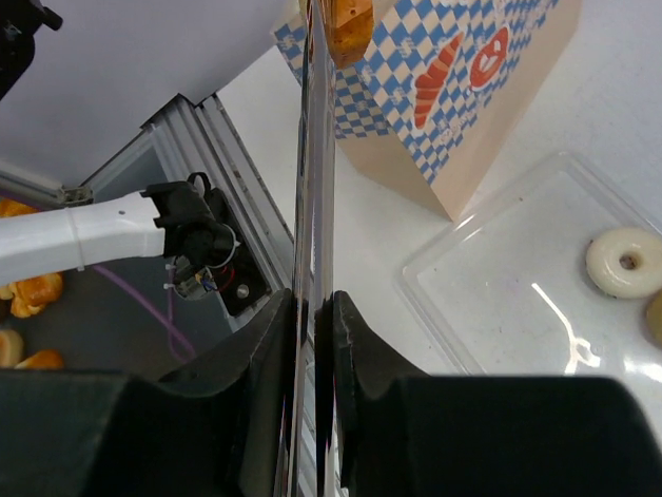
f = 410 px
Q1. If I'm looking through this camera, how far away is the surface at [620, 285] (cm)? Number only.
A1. 38.9

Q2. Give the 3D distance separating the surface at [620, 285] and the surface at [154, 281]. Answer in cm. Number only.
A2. 60.8

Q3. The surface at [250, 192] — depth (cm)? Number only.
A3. 62.9

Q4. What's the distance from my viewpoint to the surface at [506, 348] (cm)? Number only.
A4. 43.8

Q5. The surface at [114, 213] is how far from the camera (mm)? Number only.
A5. 446

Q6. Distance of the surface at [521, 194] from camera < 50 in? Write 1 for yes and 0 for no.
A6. 1

